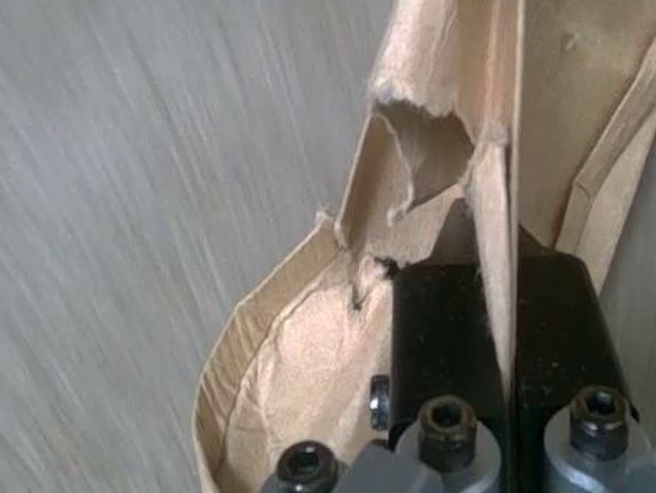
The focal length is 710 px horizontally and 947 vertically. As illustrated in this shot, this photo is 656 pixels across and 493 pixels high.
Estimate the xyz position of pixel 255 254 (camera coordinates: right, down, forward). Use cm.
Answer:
(-1.9, 0.2, 19.6)

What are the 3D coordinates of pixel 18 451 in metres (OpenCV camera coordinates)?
(-0.084, 0.042, 0.204)

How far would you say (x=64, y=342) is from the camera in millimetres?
204

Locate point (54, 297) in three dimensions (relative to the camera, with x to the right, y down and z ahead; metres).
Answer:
(-0.075, 0.011, 0.205)

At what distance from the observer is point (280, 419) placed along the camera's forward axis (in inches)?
6.67

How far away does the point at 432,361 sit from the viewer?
111 millimetres

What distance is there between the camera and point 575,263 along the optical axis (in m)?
0.127

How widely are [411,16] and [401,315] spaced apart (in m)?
0.038

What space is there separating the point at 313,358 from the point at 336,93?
59mm

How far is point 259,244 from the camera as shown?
196 millimetres

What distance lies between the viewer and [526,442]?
3.99 inches

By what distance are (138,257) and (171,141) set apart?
0.085 ft

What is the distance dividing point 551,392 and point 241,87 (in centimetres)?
12.5

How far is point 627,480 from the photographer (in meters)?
0.083

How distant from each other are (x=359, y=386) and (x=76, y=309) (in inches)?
3.53

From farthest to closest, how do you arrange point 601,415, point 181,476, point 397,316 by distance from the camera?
point 181,476, point 397,316, point 601,415

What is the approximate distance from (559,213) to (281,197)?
78mm

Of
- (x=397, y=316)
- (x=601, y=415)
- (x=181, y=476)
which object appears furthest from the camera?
(x=181, y=476)

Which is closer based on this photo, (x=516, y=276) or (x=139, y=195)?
(x=516, y=276)

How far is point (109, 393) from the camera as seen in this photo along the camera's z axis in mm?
201

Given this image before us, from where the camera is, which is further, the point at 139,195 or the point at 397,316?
the point at 139,195

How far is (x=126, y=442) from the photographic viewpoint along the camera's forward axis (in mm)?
201

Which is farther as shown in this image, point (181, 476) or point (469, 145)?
point (181, 476)
